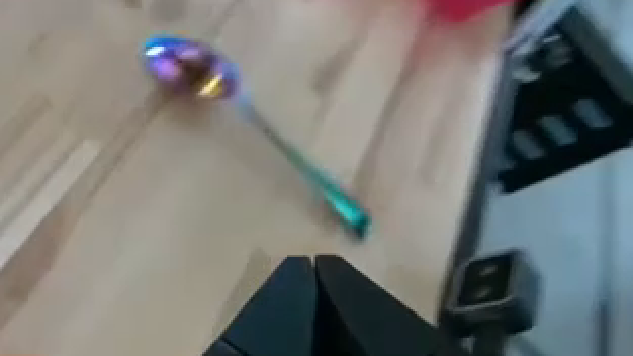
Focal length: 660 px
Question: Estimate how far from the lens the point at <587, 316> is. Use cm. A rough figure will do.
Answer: 242 centimeters, roughly.

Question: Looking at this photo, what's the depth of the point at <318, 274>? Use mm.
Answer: Around 97 millimeters.

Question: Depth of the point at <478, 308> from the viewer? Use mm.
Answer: Approximately 406 millimeters.

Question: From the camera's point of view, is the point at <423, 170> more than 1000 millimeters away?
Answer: No.

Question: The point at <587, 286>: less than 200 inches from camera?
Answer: Yes.

